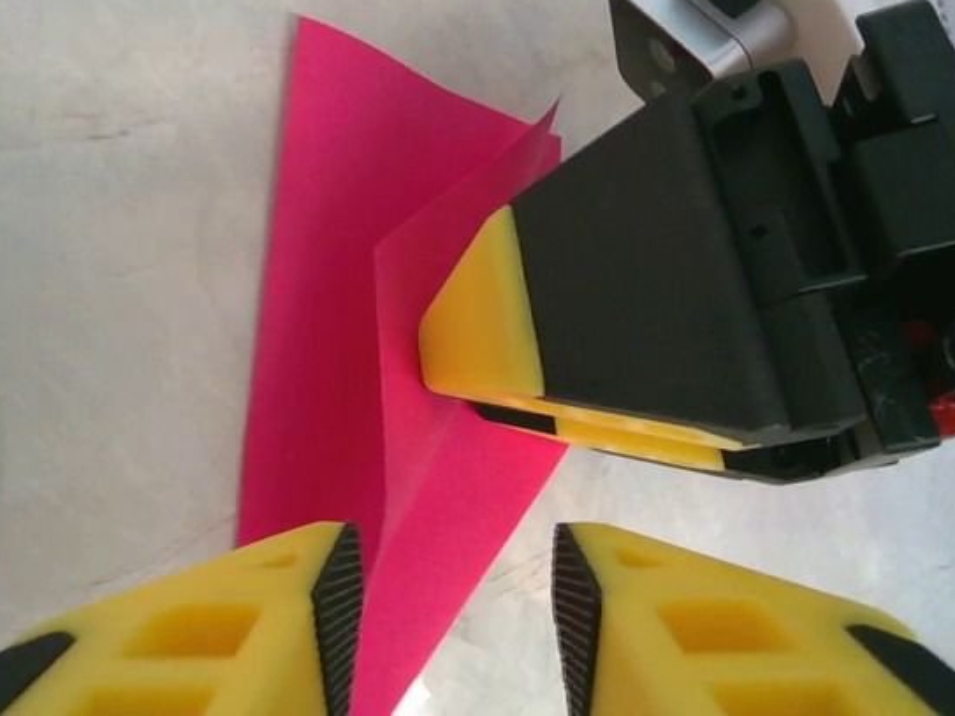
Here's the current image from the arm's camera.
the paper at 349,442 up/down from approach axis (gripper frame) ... Down: 0.026m.
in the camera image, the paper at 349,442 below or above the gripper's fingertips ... Above.
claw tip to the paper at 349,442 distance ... 0.068m.
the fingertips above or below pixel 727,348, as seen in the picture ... Below.
